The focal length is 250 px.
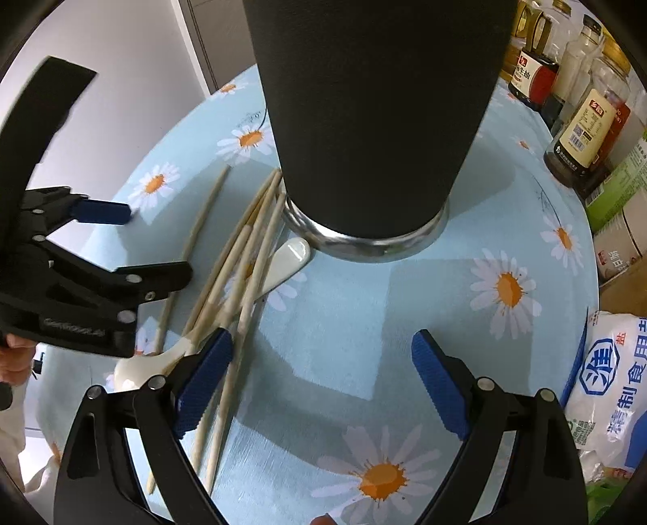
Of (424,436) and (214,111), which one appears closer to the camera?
(424,436)

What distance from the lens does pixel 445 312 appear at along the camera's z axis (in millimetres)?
122

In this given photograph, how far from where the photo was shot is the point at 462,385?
2.73 inches

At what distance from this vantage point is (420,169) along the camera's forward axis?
84 millimetres

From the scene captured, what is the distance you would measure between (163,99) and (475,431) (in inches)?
64.01

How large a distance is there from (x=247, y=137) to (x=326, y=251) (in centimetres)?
13.9

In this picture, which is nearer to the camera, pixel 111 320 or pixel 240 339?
pixel 111 320

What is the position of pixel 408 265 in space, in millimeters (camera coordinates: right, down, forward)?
(49, -1, 134)

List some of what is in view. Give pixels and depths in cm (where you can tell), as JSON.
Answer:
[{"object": "white salt bag", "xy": [607, 387]}, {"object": "jar", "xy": [586, 133]}, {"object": "cup", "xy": [375, 113], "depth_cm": 6.2}, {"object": "spoon", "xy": [282, 263], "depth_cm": 13.8}]

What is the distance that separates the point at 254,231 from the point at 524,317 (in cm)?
18.0

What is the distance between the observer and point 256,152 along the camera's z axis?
182 millimetres

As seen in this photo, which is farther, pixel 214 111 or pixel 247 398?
pixel 214 111

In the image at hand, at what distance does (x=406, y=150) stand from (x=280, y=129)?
0.05 m

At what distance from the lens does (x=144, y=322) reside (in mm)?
129

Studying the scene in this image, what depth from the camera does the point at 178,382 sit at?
2.75 inches

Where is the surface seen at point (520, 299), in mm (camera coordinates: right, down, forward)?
(127, 19, 120)

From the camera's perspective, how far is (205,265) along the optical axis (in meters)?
0.14

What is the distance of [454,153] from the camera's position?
80 millimetres
